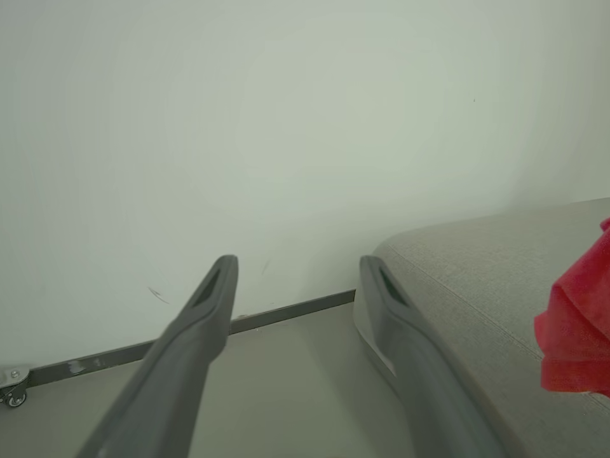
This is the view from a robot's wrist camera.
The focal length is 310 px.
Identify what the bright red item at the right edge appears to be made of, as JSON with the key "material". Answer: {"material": "fabric"}
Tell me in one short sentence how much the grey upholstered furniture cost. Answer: I can't tell from the photo how much it cost.
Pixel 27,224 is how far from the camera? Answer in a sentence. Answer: The distance from the camera to pixel 27,224 comes out to 57.1 centimetres.
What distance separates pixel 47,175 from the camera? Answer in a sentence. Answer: Pixel 47,175 sits 56.0 centimetres from the camera.
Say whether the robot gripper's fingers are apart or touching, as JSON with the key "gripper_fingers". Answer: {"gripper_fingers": "apart"}
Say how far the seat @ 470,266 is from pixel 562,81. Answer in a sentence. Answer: As the crow flies, the seat @ 470,266 to pixel 562,81 is 91.8 centimetres.
